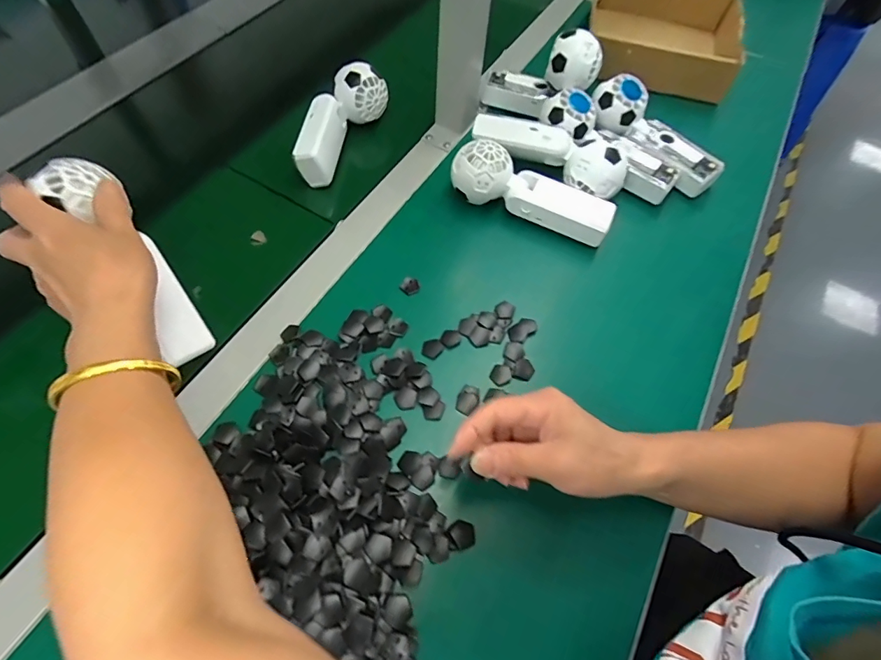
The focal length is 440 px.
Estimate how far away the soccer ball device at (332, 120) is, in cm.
49.2
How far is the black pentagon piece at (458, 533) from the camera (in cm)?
32.2
